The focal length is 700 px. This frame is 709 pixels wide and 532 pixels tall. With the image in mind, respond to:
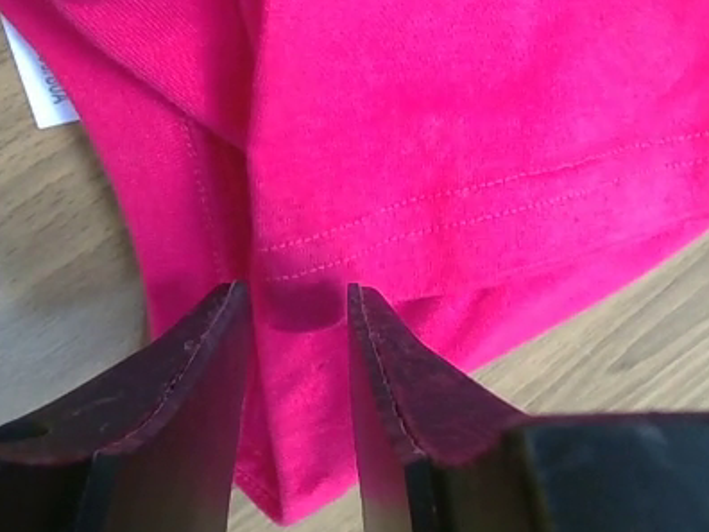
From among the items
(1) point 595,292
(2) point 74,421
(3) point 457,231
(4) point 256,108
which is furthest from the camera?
(1) point 595,292

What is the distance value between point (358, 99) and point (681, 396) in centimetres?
21.2

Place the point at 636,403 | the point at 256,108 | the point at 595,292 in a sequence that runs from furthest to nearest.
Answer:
the point at 636,403, the point at 595,292, the point at 256,108

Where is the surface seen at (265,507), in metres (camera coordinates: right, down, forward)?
(-0.023, 0.062, 0.182)

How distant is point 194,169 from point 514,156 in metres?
0.073

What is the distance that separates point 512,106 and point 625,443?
137 millimetres

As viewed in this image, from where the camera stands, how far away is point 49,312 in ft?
0.508

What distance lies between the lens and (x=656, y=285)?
250 millimetres

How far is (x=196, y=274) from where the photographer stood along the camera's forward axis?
15.8 centimetres

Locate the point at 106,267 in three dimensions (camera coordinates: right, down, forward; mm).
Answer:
(-56, 0, 156)

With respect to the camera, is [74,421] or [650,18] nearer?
[74,421]

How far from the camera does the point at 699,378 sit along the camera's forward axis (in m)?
0.289

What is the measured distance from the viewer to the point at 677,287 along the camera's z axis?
10.07 inches

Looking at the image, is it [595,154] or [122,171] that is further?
[595,154]

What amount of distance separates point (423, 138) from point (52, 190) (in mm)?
80

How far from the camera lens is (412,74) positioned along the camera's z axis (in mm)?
149

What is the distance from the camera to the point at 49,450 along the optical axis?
2.58 inches

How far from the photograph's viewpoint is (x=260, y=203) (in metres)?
0.142

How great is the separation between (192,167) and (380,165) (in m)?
0.041

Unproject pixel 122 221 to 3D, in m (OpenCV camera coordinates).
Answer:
(-0.052, -0.010, 0.153)

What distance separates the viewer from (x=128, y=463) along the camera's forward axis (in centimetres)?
6.4

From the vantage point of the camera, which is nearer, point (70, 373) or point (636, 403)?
point (70, 373)
